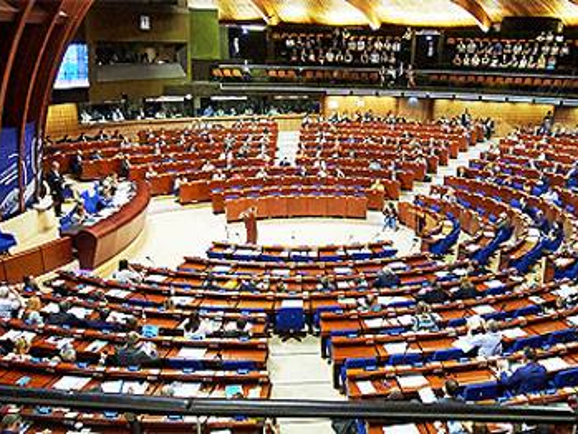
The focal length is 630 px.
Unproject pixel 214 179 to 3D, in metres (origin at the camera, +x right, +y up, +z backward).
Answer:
(-3.32, 1.69, -29.23)

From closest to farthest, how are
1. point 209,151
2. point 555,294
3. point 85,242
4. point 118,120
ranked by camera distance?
point 555,294, point 85,242, point 209,151, point 118,120

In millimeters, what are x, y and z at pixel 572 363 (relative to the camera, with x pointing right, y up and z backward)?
(5309, -2760, -11339)

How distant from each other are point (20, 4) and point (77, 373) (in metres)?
12.3

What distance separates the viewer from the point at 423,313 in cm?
1389

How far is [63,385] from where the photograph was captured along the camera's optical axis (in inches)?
433

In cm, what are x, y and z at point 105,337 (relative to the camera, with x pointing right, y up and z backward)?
(-365, -241, -1320)

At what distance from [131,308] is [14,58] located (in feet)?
34.6

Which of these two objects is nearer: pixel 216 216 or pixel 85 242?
pixel 85 242

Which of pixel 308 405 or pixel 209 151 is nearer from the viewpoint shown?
pixel 308 405

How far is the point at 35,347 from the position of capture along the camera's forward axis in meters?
12.9

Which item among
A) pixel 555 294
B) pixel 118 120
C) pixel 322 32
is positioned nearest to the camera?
pixel 555 294

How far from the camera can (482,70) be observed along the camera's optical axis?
155 ft

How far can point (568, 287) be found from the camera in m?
15.8

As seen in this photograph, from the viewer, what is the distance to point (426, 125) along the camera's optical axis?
1644 inches

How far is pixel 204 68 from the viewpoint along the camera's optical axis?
152 feet

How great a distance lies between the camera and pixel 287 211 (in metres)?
27.2

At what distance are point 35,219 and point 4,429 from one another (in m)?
17.2

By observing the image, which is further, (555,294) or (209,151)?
(209,151)

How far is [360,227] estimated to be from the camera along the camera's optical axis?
26175 millimetres

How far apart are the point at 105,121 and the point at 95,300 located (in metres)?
27.1

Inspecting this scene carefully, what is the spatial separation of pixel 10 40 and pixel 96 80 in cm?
1977

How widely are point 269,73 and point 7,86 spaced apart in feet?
95.2
